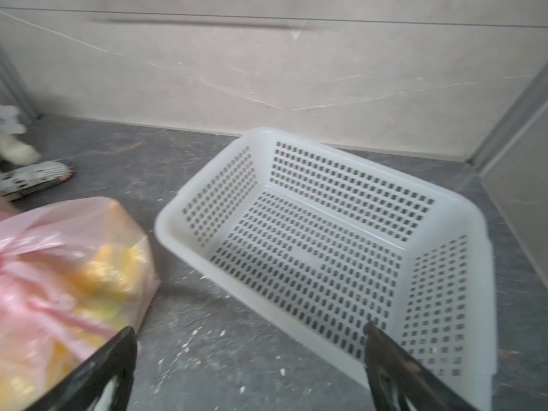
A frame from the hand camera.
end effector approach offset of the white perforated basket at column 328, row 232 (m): 0.270
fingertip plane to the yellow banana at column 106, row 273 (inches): 5.4
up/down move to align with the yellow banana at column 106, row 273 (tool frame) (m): 0.092 down
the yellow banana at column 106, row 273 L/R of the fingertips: left
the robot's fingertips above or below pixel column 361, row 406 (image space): above
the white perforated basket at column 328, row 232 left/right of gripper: right
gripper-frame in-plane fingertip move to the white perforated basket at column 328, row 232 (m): 0.123 to the right, 0.125 down
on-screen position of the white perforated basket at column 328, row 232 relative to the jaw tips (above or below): above
